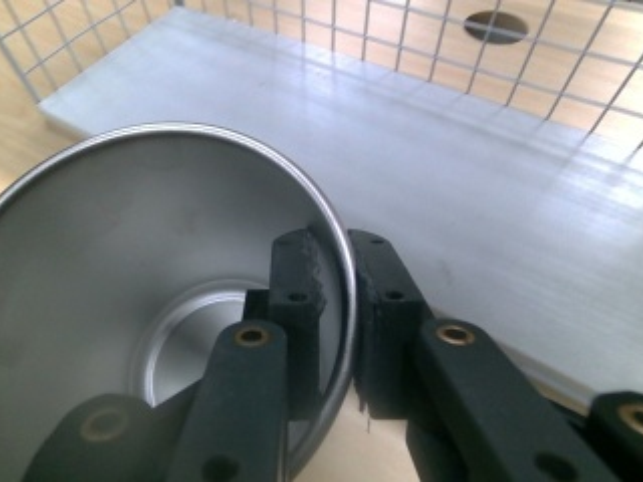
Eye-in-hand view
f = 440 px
Which sits in front relative to the camera, the basket at <426, 151> or pixel <617, 272>?

pixel <617, 272>

I'm trying to figure out if pixel <571, 173> or pixel <384, 320> is closer to the camera. Which?

pixel <384, 320>

From the basket at <426, 151>, how far is pixel <384, 320>?

roughly 0.202 meters

